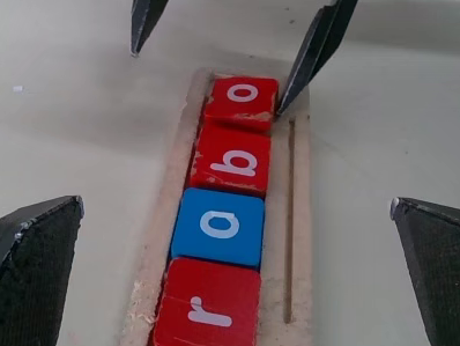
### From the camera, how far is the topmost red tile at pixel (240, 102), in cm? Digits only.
20.9

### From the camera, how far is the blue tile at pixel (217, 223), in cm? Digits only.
16.6

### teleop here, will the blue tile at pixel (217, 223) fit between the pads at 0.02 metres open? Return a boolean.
false

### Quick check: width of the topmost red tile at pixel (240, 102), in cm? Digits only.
3.0

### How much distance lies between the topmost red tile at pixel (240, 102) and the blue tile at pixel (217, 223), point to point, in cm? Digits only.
6.8

